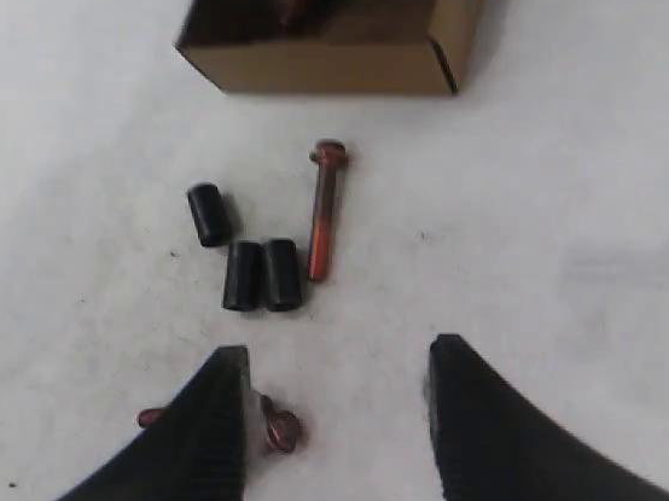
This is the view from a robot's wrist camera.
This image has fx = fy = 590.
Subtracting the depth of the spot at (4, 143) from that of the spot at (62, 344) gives -74 mm.
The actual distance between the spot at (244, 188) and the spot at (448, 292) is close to 132 mm.
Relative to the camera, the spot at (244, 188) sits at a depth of 334 mm.
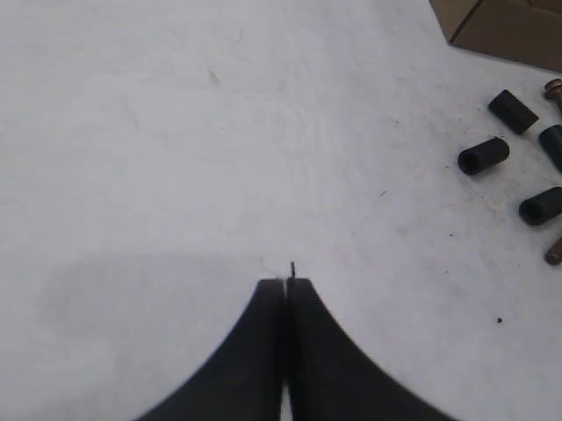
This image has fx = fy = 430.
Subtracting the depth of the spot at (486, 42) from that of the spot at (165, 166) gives -158 mm.
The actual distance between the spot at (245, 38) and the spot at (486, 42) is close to 215 mm.
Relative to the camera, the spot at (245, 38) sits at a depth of 282 mm.
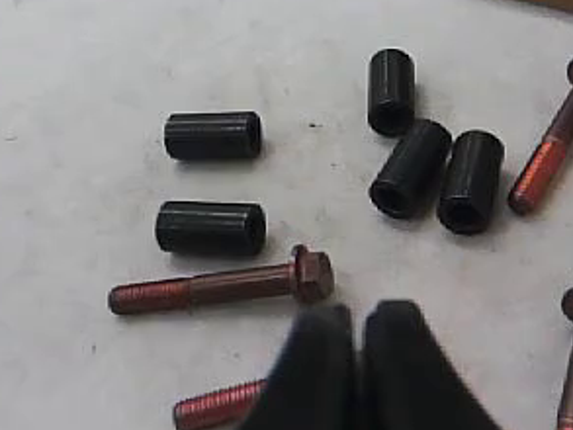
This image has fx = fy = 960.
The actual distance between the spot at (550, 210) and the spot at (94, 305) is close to 157 mm.
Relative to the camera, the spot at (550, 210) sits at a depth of 316 mm.
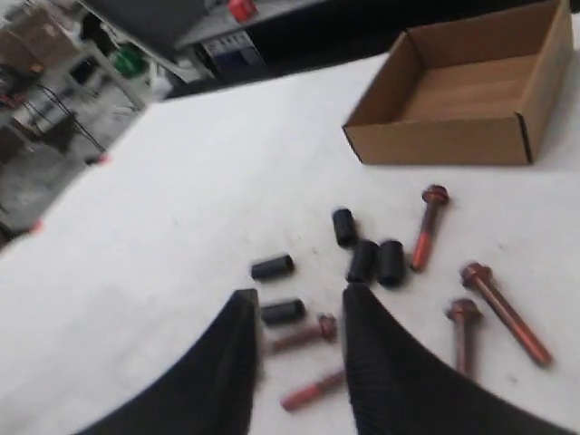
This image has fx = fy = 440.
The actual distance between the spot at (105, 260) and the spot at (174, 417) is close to 491 mm.
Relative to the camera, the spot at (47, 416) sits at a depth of 381 mm.
